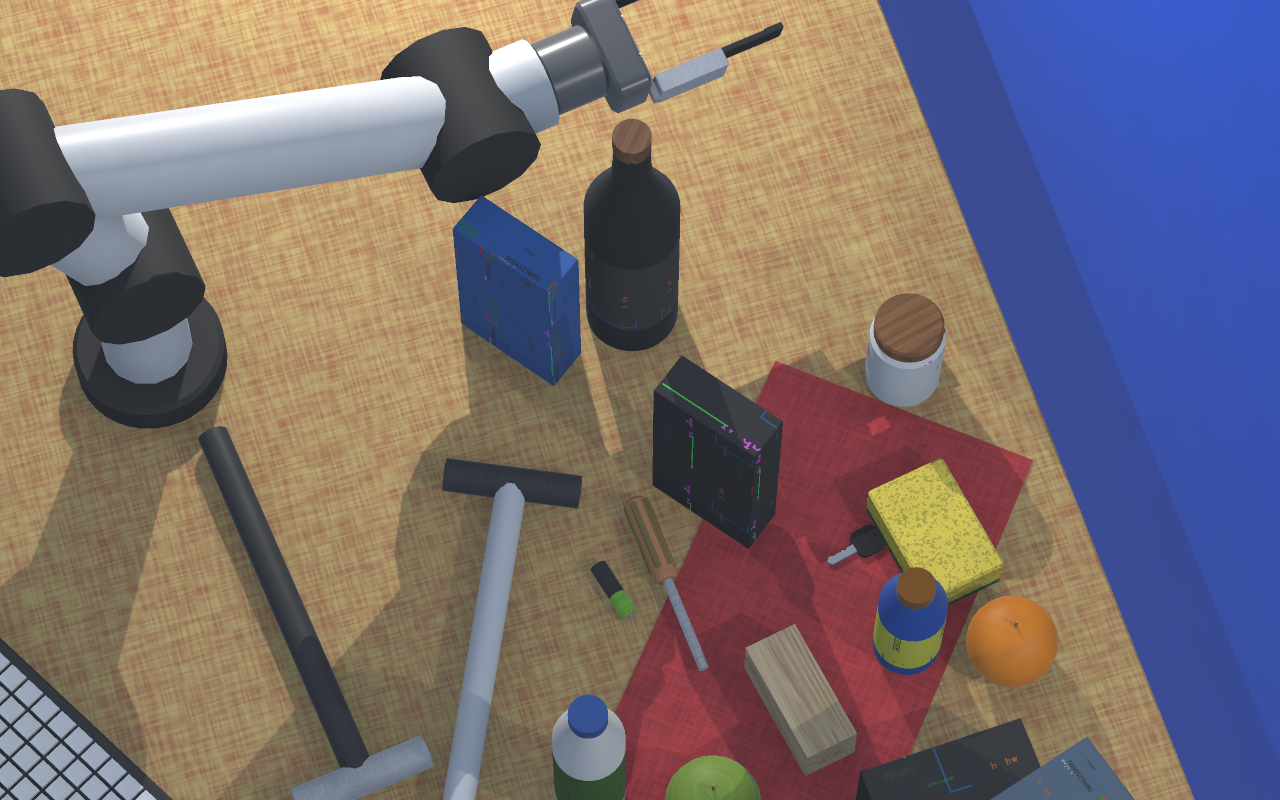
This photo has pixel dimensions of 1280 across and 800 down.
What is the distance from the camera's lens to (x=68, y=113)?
326.3 cm

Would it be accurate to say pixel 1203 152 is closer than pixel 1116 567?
Yes

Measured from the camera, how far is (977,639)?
3.010 metres

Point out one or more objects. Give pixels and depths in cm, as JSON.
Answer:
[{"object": "block", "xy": [800, 700], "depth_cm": 299.7}, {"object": "sponge", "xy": [935, 530], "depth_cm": 306.7}]

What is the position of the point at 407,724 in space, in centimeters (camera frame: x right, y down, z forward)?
(-18.3, 25.6, 303.6)

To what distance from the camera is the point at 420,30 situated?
10.819 ft

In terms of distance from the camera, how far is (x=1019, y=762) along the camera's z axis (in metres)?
2.939

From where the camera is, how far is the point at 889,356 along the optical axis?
10.083 ft

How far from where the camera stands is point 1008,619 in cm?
300.4

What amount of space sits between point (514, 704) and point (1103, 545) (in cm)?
97.0

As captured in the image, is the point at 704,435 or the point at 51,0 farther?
the point at 51,0

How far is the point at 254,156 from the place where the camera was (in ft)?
9.478

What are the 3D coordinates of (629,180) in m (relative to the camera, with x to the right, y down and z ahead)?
(-0.008, -0.168, 2.947)

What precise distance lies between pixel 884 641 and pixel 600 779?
0.264 meters

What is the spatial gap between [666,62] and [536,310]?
33.8 centimetres

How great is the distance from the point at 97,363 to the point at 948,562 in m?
0.707

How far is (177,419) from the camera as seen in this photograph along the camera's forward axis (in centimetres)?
313.3

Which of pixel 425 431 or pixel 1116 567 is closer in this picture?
pixel 425 431
